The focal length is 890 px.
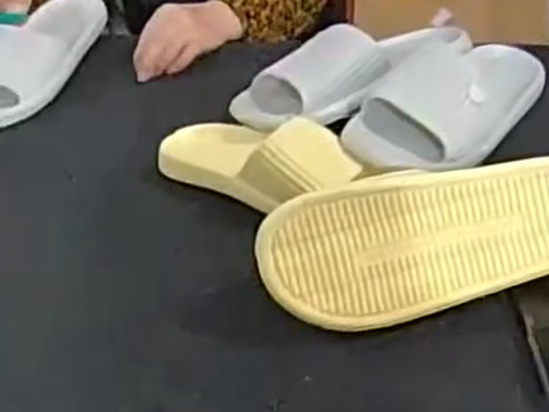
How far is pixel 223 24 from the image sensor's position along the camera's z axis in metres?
1.105

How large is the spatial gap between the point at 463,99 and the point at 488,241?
0.617ft

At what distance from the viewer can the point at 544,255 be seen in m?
0.622

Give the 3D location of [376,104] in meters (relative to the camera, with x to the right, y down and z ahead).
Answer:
(0.093, -0.091, 0.791)

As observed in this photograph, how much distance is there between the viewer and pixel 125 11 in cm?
144.9

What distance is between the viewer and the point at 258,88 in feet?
2.974

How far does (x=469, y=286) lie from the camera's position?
2.048 feet

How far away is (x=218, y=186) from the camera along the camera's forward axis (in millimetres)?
801

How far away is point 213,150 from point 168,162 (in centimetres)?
4.3

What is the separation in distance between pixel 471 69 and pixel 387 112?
87 mm

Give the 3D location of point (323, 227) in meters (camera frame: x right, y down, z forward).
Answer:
(0.037, 0.015, 0.638)

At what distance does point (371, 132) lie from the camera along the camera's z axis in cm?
79.1

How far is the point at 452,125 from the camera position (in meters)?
0.769

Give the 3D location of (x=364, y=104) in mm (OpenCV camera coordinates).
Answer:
(83, -92, 798)

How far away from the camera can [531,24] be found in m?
2.177
